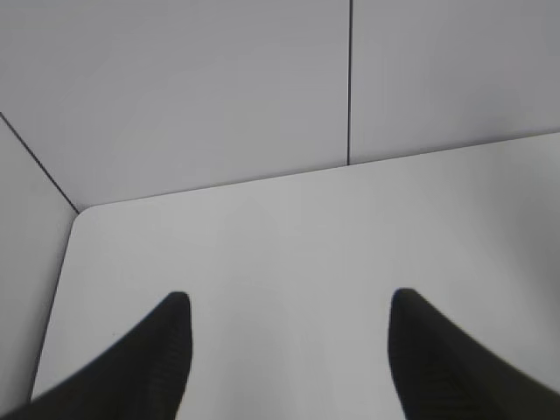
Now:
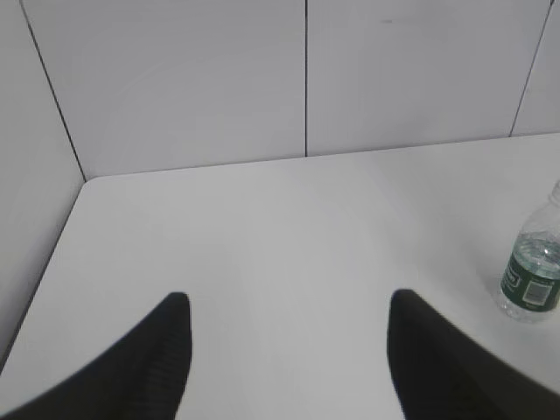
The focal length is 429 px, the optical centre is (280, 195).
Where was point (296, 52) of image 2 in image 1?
[336, 45]
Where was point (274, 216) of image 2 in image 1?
[314, 273]
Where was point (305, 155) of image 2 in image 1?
[347, 163]
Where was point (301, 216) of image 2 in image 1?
[349, 272]
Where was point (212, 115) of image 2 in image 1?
[224, 130]
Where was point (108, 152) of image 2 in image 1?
[99, 181]
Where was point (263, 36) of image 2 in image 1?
[289, 27]
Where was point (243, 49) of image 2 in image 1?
[261, 48]
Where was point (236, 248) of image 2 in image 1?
[270, 332]
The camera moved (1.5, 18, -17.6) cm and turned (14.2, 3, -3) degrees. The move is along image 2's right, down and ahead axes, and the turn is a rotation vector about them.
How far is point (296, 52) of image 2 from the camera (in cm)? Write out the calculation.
Same point in image 1: (336, 45)
Lens distortion: small
Without the rotation = (336, 45) rotated by (-14.2, -3, 3) degrees = (316, 160)
Disparity in y = 160 - 52 = 108 px
Pixels from centre = 160 - 195 = -35 px
Depth = (focal length * move down - pixels from centre * move ahead) / disparity = (429 * 18 - (-35) * (-17.6)) / 108 = (7722 - 616) / 108 = 7106 / 108 = 65.8 cm
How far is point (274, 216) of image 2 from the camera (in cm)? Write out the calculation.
Same point in image 1: (314, 273)
Lens distortion: small
Without the rotation = (314, 273) rotated by (-14.2, -3, 3) degrees = (286, 391)
Disparity in y = 391 - 216 = 175 px
Pixels from centre = 391 - 195 = 196 px
Depth = (focal length * move down - pixels from centre * move ahead) / disparity = (429 * 18 - 196 * (-17.6)) / 175 = (7722 - (-3449.6)) / 175 = 11171.6 / 175 = 63.8 cm
